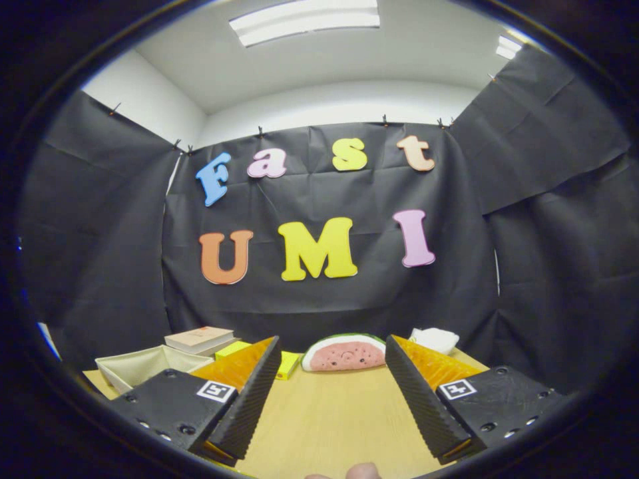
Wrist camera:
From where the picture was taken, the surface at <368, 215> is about 99 cm away.
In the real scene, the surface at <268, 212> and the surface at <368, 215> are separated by 49 cm, point to point.
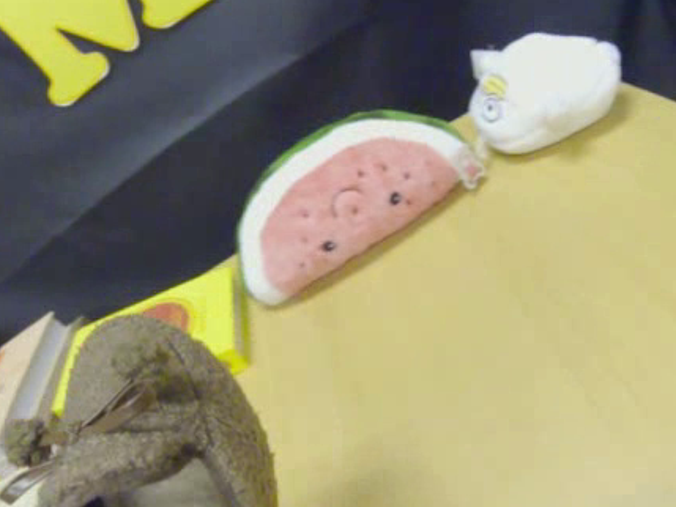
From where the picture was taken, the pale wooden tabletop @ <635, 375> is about 31 cm away.
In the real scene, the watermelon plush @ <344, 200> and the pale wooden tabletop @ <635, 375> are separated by 35 cm, point to point.
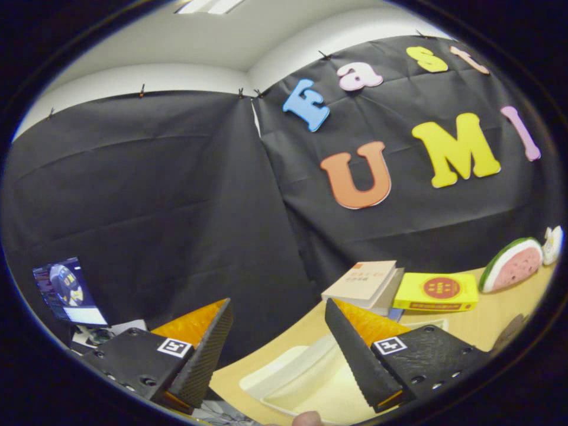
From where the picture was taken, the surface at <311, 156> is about 96 cm away.
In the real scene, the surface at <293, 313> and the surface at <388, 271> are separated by 70 cm, point to point.
